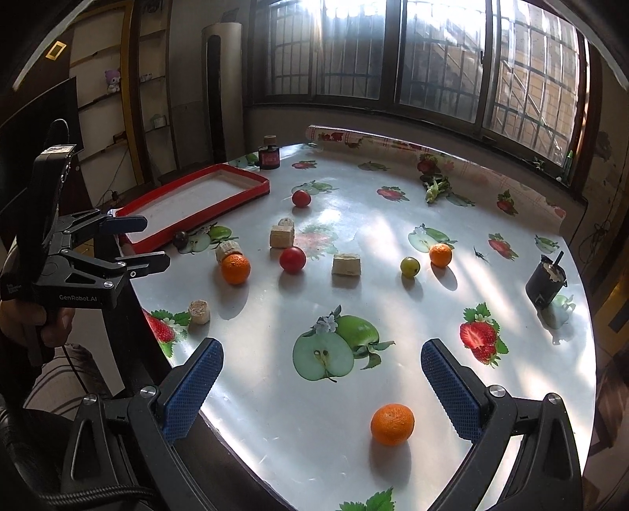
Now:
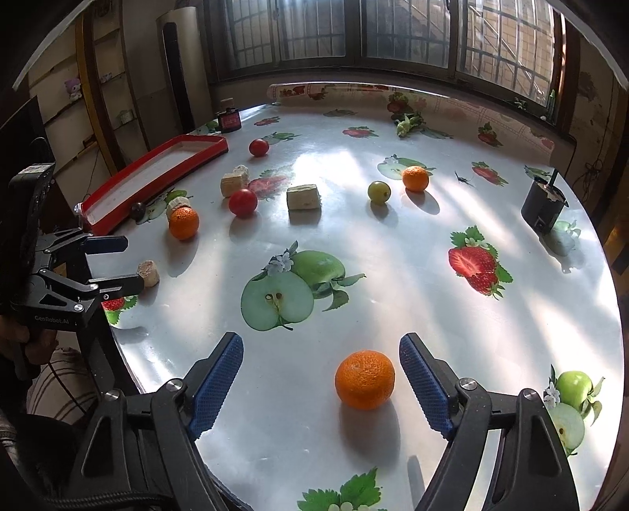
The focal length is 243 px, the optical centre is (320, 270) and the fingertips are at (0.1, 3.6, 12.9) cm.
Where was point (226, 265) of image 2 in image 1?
[277, 318]
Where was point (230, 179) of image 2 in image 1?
[279, 232]
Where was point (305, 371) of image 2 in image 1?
[346, 416]
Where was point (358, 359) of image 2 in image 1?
[391, 410]
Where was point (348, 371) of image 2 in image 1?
[384, 418]
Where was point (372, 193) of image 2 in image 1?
[404, 268]
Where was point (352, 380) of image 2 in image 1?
[386, 424]
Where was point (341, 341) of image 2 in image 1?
[374, 395]
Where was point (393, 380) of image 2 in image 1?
[413, 426]
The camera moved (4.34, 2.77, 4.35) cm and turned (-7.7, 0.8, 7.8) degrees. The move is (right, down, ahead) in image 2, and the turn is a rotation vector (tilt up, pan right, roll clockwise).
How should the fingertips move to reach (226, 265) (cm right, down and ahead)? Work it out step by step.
In image 1: (277, 318)
Lens distortion: too large to triangulate
Estimated depth: about 21.4 cm
Right of the camera: about -8.8 cm
Down from the camera: about -0.5 cm
From the fingertips = (right, down, depth) - fingertips = (-8.8, -0.5, 21.4) - (0.1, 3.6, 12.9) = (-8.9, -4.1, 8.5) cm
Between the fingers? no
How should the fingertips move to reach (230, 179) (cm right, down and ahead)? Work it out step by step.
In image 1: (279, 232)
Lens distortion: too large to triangulate
Estimated depth: about 27.4 cm
Right of the camera: about -11.3 cm
Down from the camera: about -11.4 cm
From the fingertips = (right, down, depth) - fingertips = (-11.3, -11.4, 27.4) - (0.1, 3.6, 12.9) = (-11.4, -15.0, 14.5) cm
Between the fingers? no
